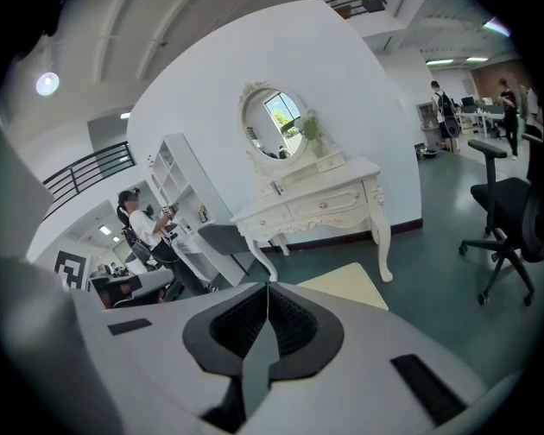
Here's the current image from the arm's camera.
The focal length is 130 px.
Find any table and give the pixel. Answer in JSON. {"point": [317, 203]}
